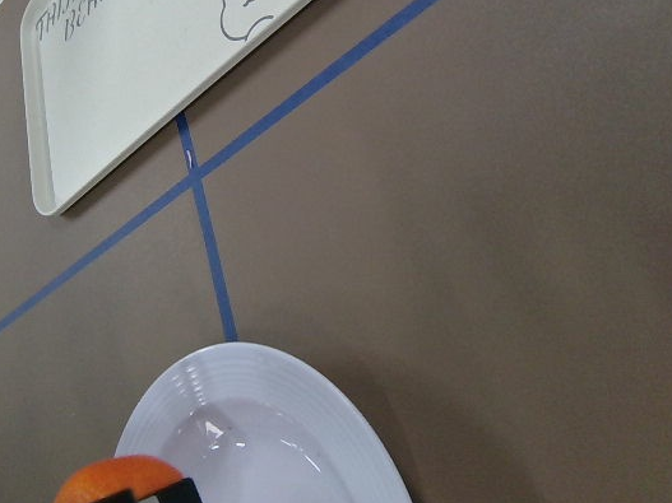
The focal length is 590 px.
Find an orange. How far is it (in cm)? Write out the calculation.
Position in the image: (143, 474)
Endpoints: (63, 486), (179, 472)
Size in the image = √((179 − 63)² + (486 − 472)²) = 117 px
Actual size ≈ 5.6 cm
Depth = focal length × actual size / size in the image = 590 × 5.6 / 117 = 28.2 cm
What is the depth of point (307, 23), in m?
0.38
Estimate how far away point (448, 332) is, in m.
0.28
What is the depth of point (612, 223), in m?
0.25
